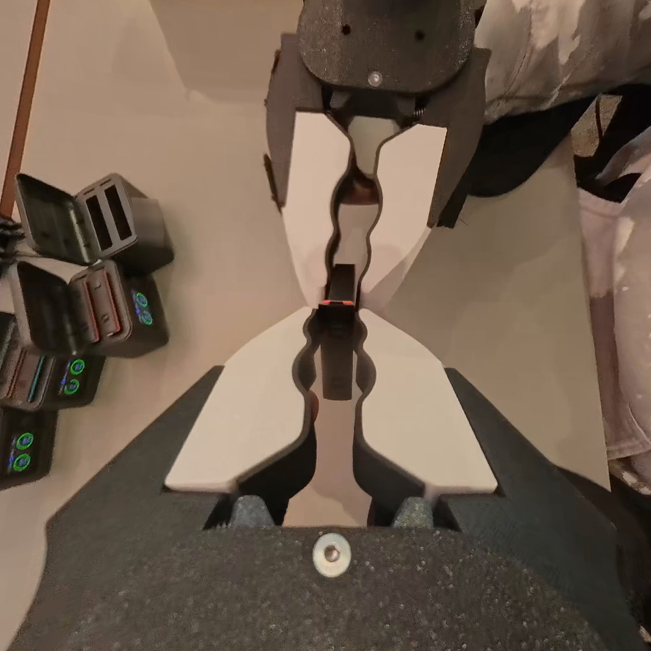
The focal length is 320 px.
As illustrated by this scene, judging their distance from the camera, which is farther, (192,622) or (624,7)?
(624,7)

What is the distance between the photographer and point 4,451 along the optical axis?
27.3cm

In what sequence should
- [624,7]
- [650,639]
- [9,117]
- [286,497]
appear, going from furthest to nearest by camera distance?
1. [9,117]
2. [650,639]
3. [624,7]
4. [286,497]

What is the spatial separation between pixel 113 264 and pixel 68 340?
72mm

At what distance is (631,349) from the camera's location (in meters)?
0.212

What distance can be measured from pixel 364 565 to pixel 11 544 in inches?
16.78

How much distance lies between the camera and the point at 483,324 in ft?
0.855

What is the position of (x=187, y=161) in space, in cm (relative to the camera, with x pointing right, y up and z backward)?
(-14.4, 17.2, -34.9)

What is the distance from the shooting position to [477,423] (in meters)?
0.075

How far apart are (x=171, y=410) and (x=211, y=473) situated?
23 millimetres

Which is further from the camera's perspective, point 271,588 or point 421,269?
point 421,269

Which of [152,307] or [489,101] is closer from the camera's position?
[489,101]

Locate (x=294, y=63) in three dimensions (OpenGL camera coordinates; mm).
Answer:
(-12, 113, -142)

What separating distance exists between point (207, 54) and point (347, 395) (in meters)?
0.422

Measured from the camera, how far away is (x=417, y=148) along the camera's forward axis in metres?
0.136

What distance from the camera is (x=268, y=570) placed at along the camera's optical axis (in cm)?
4.6

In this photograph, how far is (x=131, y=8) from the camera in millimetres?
406

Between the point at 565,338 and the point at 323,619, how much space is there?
28.4 centimetres

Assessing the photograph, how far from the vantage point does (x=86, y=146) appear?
37.9 cm

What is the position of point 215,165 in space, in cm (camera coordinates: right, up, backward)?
(-11.2, 16.4, -34.1)

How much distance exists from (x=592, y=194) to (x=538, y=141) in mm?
70

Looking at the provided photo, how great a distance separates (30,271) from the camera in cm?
25.6

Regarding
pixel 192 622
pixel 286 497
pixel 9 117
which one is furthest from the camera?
pixel 9 117
